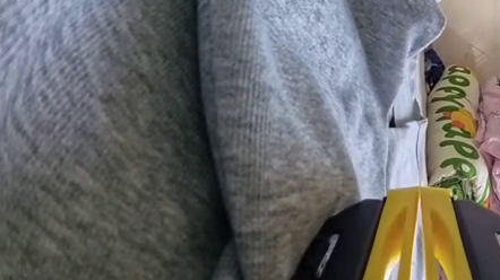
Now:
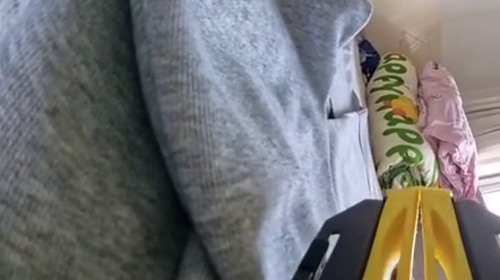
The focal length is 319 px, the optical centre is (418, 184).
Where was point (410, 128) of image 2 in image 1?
[466, 141]
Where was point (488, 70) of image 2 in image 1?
out of view
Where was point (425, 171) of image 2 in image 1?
[477, 187]
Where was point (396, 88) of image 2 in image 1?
[457, 100]
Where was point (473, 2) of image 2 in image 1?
out of view
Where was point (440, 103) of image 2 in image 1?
out of view
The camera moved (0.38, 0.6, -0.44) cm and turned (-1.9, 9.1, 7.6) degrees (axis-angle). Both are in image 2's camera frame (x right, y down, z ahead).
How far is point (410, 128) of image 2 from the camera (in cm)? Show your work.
In image 1: (466, 141)
Lens distortion: small
Without the rotation = (466, 141) rotated by (1.9, -9.1, -7.6) degrees = (408, 128)
Shift in x = 408 - 410 = -2 px, too small to triangulate
Depth by eye ~ 161.2 cm
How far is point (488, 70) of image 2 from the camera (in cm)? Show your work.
In image 1: out of view, so can't triangulate
Depth by eye ~ 269.5 cm
